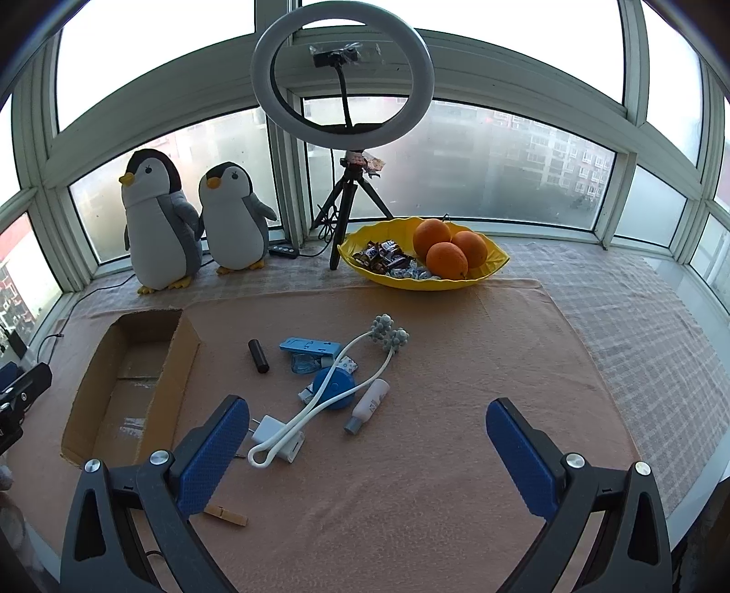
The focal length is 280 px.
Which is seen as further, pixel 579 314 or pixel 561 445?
pixel 579 314

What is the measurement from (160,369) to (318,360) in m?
0.250

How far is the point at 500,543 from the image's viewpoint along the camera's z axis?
0.625 feet

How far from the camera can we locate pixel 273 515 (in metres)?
0.223

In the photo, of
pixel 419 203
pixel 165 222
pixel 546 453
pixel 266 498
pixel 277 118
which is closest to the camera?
pixel 546 453

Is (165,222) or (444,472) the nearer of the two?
(444,472)

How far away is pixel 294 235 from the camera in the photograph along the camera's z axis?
560 mm

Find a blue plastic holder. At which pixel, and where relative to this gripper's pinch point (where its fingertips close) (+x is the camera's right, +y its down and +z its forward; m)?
(310, 347), offset (-0.073, 0.002, 0.233)

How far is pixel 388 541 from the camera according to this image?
206 millimetres

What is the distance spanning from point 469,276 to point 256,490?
0.453m

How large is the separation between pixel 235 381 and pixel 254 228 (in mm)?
289

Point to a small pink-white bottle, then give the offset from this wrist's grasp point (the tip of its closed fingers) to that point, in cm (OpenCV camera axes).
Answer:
(370, 404), offset (0.3, 5.9, 17.3)

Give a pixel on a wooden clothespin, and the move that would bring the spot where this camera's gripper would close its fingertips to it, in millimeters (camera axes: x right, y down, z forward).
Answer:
[226, 516], offset (-144, 167, 80)

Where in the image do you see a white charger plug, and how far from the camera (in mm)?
(270, 430), 272 mm

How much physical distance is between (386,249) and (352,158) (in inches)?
6.81

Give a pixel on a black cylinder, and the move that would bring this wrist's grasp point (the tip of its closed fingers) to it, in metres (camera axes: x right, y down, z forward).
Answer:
(259,356), offset (-0.143, 0.015, 0.224)

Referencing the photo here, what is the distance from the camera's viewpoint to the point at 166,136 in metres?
0.390

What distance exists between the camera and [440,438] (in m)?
0.286

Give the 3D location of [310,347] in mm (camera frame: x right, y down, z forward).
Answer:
(-72, 40, 362)

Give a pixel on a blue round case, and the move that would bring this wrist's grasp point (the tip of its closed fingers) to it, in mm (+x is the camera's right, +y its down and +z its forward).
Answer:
[336, 388], offset (-36, 45, 186)

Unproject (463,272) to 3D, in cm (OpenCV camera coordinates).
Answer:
(16.1, -7.5, 44.3)

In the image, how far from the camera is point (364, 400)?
1.002ft

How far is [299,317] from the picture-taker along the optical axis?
42.5 centimetres
